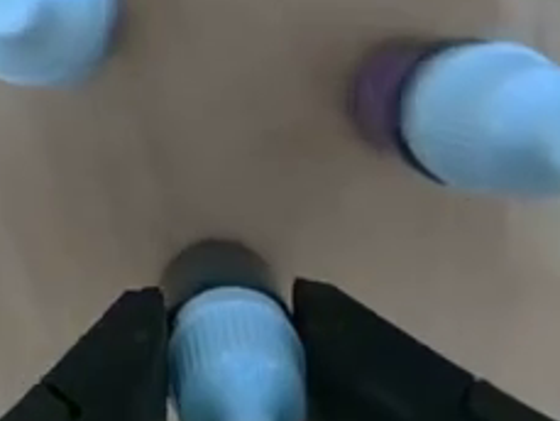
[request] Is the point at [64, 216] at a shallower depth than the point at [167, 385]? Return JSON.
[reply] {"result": false}
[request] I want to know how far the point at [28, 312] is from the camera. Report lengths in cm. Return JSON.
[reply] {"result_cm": 11.9}
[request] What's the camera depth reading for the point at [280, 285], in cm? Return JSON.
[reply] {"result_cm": 12.5}
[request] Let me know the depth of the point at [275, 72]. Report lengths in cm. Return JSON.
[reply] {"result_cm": 11.6}
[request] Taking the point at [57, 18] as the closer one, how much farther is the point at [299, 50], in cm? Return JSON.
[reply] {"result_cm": 4.6}
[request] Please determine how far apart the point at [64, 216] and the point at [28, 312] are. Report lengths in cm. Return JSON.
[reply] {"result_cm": 1.6}
